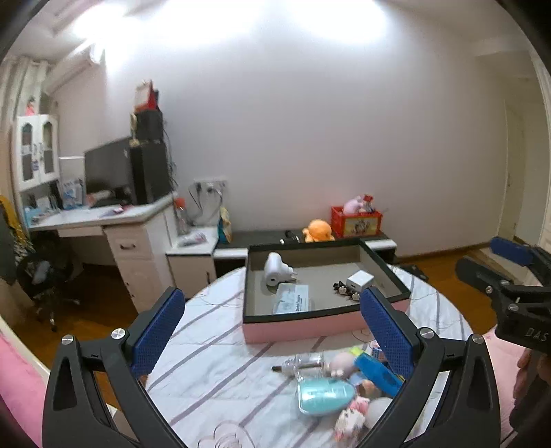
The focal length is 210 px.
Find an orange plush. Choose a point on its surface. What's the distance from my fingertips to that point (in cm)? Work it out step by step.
Where the fingertips would meet: pixel (269, 282), depth ~ 13.1 cm
Orange plush: pixel (319, 232), depth ~ 124.2 cm
Ahead = object depth - fingertip depth = 124.2 - 13.1 = 111.1 cm
Right of the fingertips ~ 29.2 cm
Down from the fingertips ~ -0.4 cm
Distance = sqrt(ahead**2 + right**2 + down**2) = sqrt(111.1**2 + 29.2**2 + (-0.4)**2) = 114.9 cm
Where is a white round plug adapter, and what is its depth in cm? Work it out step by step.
Location: (274, 269)
Edges: (263, 272), (286, 264)
Apparent span = sqrt((286 - 263)**2 + (272 - 264)**2) = 24 px
True span ~ 4.9 cm
Depth = focal length * true span / apparent span = 210 * 4.9 / 24 = 42.9 cm
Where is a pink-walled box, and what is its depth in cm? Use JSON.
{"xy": [303, 331], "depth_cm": 28.8}
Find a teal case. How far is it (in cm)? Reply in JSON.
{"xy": [325, 396], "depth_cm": 17.4}
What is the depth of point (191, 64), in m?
1.097
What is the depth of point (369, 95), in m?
1.215
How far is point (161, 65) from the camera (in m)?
1.072
